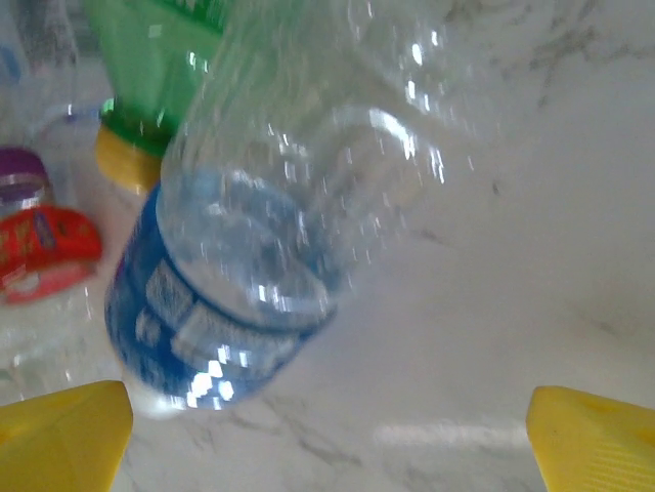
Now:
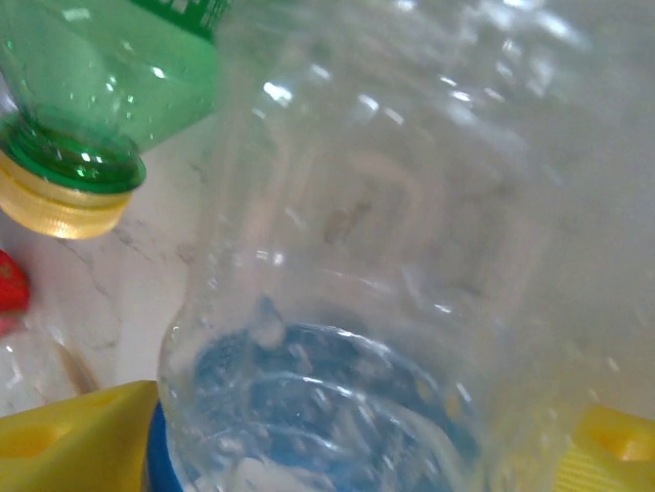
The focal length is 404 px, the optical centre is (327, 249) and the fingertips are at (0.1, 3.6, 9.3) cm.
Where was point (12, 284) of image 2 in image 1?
[90, 240]
